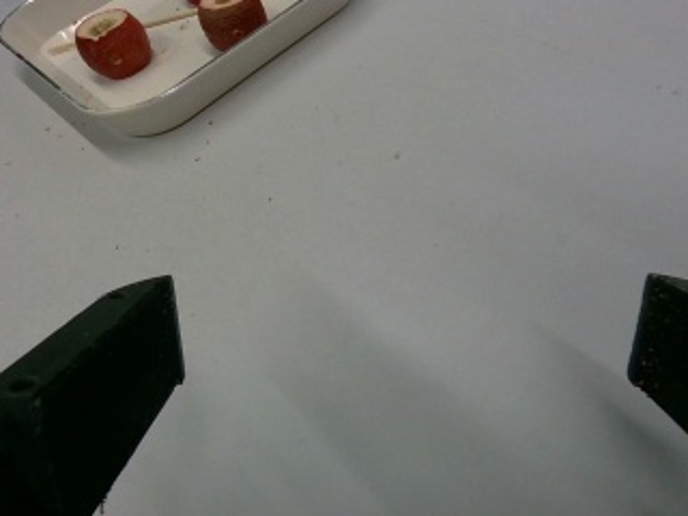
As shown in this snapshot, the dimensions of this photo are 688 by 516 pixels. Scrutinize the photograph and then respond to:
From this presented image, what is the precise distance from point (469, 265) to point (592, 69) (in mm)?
96

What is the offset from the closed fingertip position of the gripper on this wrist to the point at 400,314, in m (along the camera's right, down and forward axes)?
(0.003, 0.009, 0.015)

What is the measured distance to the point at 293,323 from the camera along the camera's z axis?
0.13 meters

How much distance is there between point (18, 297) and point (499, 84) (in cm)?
18.5

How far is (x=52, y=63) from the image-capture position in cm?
24.5

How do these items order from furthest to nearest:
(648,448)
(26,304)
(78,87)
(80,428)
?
(78,87) > (26,304) > (648,448) > (80,428)

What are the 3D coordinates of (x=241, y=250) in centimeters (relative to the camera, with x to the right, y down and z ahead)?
(-3.3, -0.2, 15.2)

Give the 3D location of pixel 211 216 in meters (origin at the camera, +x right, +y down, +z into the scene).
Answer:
(-0.046, -0.015, 0.164)

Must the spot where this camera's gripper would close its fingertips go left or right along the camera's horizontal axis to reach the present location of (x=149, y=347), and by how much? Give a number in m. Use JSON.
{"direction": "left", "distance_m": 0.046}

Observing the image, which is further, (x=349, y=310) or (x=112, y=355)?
(x=349, y=310)

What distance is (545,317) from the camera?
0.12 metres

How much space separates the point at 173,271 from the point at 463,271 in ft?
0.30

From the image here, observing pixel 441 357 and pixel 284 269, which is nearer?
pixel 441 357

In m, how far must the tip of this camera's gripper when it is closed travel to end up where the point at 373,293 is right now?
0.02

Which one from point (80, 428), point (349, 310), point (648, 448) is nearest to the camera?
point (80, 428)

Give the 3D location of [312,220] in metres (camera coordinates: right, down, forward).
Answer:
(-0.010, -0.012, 0.153)

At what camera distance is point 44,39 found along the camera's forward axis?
0.26 m

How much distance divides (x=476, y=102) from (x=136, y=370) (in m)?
0.14

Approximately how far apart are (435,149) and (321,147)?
4.2 cm

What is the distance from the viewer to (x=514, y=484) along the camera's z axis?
9.9 cm

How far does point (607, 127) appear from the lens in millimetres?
150

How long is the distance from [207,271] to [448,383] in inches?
3.23

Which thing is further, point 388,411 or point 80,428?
point 388,411

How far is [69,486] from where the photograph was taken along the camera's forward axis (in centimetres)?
6.2

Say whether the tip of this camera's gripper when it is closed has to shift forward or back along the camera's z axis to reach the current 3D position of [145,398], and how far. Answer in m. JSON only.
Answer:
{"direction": "back", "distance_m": 0.033}

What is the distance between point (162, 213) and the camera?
0.17m

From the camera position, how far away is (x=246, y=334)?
0.440 ft
